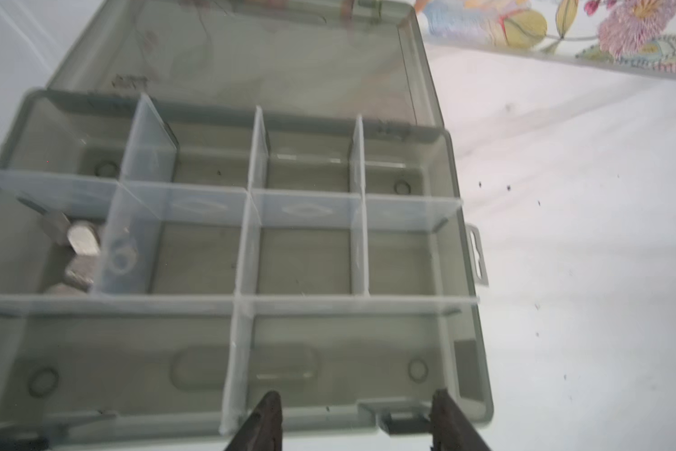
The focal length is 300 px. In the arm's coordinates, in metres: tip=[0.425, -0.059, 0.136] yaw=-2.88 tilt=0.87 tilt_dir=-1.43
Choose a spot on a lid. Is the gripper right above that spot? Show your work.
Lid: pixel (209, 39)
Going straight down, the gripper lands at: (327, 391)
Gap right in the picture ~ -0.124 m
Gap up in the picture ~ 0.293 m
Picture right, in the arm's axes = (cos(yaw), sin(yaw)) = (cos(-2.88), sin(-2.88)) = (-0.966, -0.259)
Picture up, in the arm's axes = (-sin(yaw), cos(yaw)) = (0.259, -0.966)
Move = gap right * picture right + gap up * picture up = -0.124 * (-0.966, -0.259) + 0.293 * (0.259, -0.966) = (0.196, -0.251) m
Target = tip + move = (0.425, -0.059) + (0.196, -0.251) = (0.621, -0.310) m
Length of the move = sqrt(0.196**2 + (-0.251)**2) = 0.318 m
Lined up (within 0.02 m)? 0.318 >= 0.02, so no
